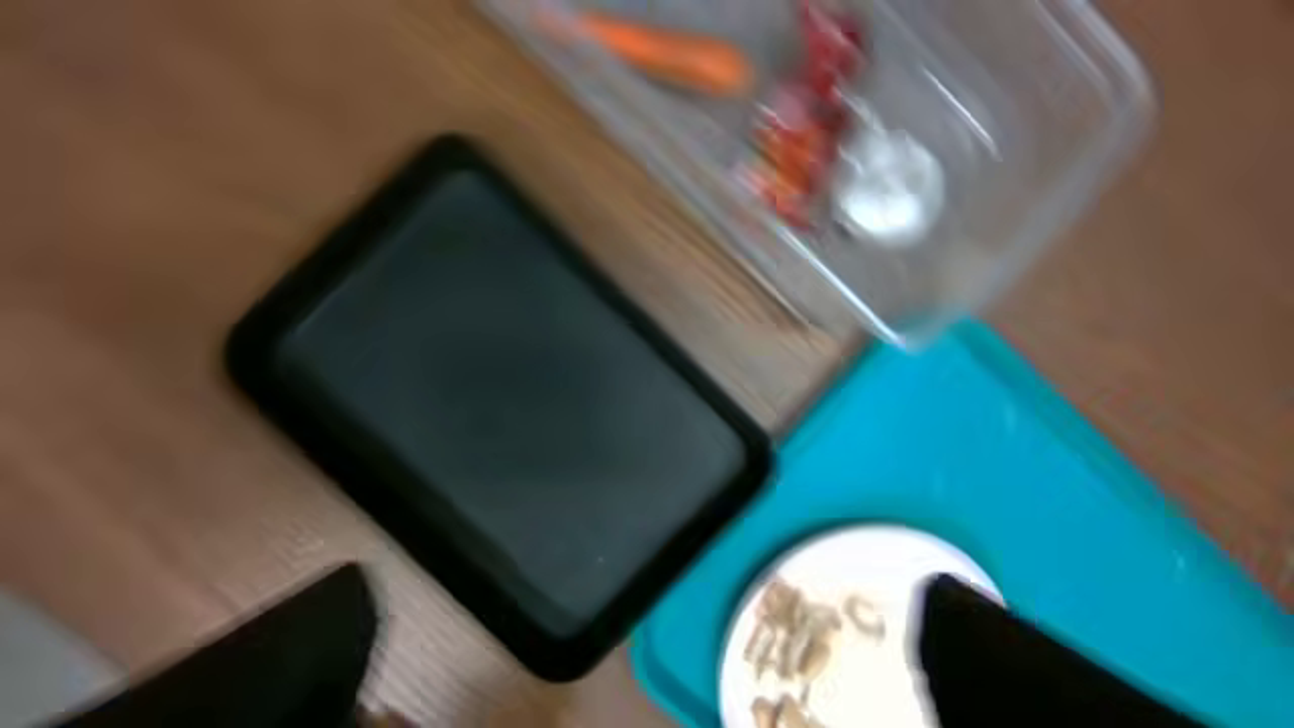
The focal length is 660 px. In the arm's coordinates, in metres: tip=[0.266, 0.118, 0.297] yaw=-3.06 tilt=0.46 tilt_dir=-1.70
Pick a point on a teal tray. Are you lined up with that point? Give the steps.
Teal tray: pixel (945, 447)
Going straight down, the gripper lands at: (593, 417)
Error right in the image ≈ 0.223 m
Error up in the image ≈ -0.019 m
Image right, in the arm's axes = (cos(yaw), sin(yaw)) = (cos(-3.06), sin(-3.06)) = (-0.997, -0.082)
Image up, in the arm's axes = (-sin(yaw), cos(yaw)) = (0.082, -0.997)
Move = error right × image right + error up × image up = 0.223 × (-0.997, -0.082) + (-0.019) × (0.082, -0.997) = (-0.224, 0.001) m
New position = tip + move = (0.266, 0.118) + (-0.224, 0.001) = (0.042, 0.119) m
Length of the move = √((-0.224)² + 0.001²) = 0.224 m
Lined up (within 0.02 m)? 0.224 ≥ 0.02, so no
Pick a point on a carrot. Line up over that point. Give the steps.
Carrot: pixel (694, 61)
Going straight down, the gripper lands at: (593, 417)
Error right in the image ≈ 0.054 m
Error up in the image ≈ 0.202 m
Image right, in the arm's axes = (cos(yaw), sin(yaw)) = (cos(-3.06), sin(-3.06)) = (-0.997, -0.082)
Image up, in the arm's axes = (-sin(yaw), cos(yaw)) = (0.082, -0.997)
Move = error right × image right + error up × image up = 0.054 × (-0.997, -0.082) + 0.202 × (0.082, -0.997) = (-0.037, -0.206) m
New position = tip + move = (0.266, 0.118) + (-0.037, -0.206) = (0.229, -0.088) m
Length of the move = √((-0.037)² + (-0.206)²) = 0.209 m
Already lined up (within 0.02 m)? 0.209 ≥ 0.02, so no
